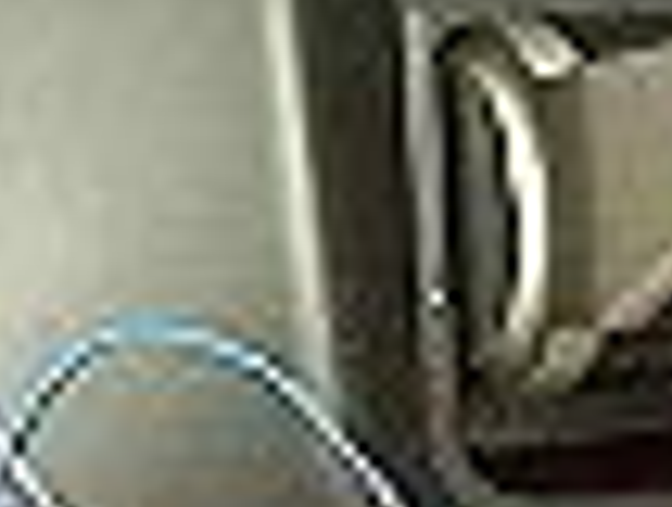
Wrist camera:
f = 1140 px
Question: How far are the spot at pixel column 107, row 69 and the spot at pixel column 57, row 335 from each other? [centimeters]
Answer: 9.2 cm

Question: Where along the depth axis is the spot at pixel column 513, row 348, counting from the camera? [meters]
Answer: 0.349 m

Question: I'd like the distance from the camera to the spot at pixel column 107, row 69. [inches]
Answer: 15.2 in

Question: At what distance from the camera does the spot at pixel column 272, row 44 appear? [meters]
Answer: 0.401 m

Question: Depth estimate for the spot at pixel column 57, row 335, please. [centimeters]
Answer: 36.8 cm

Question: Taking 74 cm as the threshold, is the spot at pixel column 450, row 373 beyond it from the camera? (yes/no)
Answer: no

